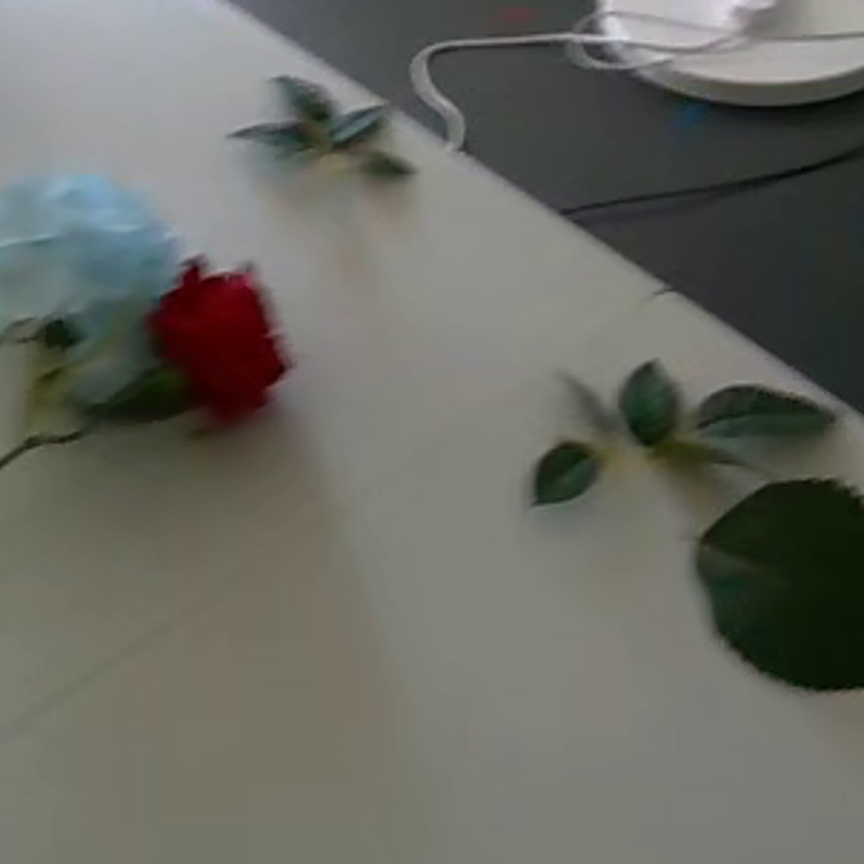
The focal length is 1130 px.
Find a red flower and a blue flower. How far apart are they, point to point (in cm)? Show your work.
Red flower: pixel (227, 347), depth ≈ 57.3 cm
Blue flower: pixel (98, 258), depth ≈ 58.5 cm
Offset in the image plane ≈ 8.2 cm
Depth offset = 58.5 − 57.3 = 1.2 cm
Distance = √(offset in the image plane² + depth offset²) = √(8.2² + 1.2²) = 8.3 cm
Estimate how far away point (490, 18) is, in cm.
220.5
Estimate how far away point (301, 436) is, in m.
0.597
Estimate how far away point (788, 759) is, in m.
0.450
